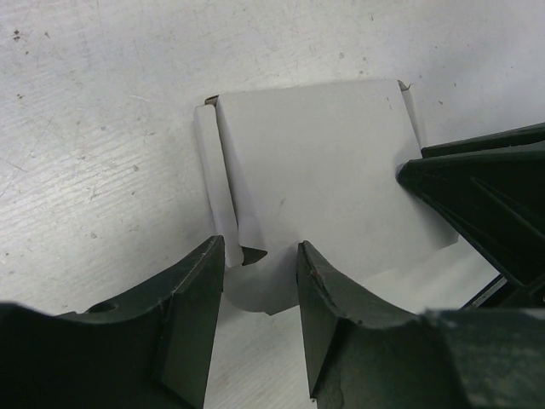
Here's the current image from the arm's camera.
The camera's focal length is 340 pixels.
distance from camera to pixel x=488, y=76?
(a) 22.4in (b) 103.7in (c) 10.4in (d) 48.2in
(c) 10.4in
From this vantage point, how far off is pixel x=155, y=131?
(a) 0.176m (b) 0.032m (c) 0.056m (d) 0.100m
(a) 0.176m
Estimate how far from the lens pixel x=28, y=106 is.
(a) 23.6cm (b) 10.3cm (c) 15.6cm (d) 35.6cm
(c) 15.6cm
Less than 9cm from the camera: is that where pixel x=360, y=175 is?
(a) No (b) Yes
(a) No
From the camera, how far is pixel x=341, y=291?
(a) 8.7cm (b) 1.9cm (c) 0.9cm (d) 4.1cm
(a) 8.7cm
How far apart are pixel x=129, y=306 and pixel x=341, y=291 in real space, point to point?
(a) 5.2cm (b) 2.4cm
(a) 5.2cm
